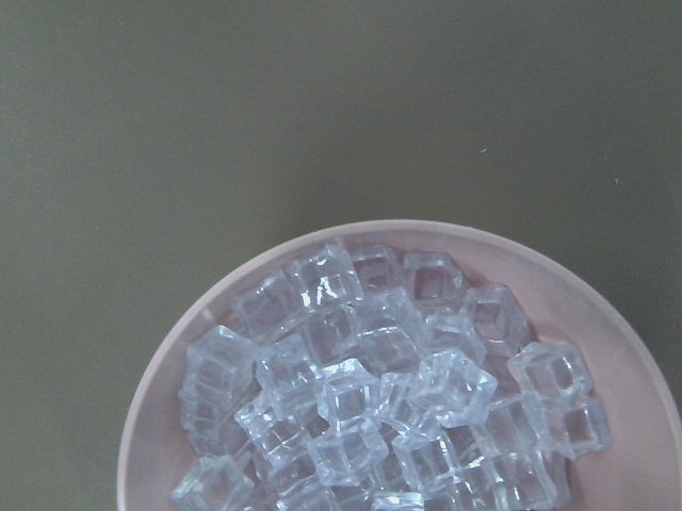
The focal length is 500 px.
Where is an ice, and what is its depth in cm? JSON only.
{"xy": [214, 487], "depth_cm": 20.2}
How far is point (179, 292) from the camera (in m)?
0.273
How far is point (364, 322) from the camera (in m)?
0.201
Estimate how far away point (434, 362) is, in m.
0.202
